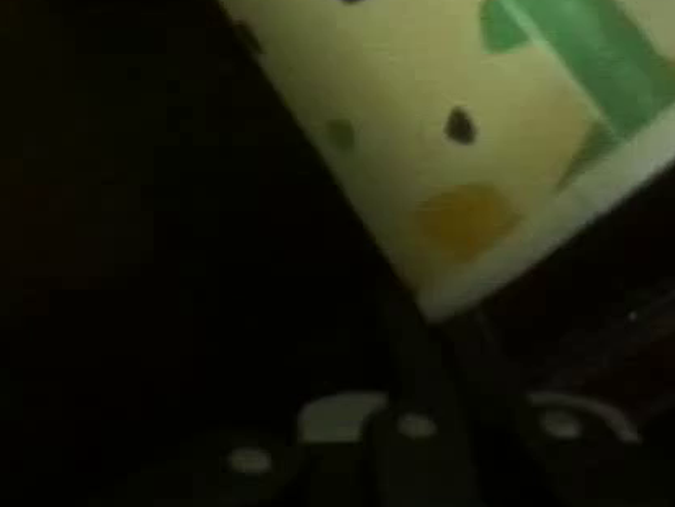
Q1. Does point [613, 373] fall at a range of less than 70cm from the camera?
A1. Yes

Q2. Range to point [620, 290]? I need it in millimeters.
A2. 278mm

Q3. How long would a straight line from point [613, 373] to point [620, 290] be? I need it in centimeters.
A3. 2.0cm

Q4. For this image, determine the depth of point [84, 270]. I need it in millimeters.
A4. 255mm

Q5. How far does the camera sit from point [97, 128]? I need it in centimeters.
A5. 24.1cm

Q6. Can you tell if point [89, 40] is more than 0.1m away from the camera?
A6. Yes

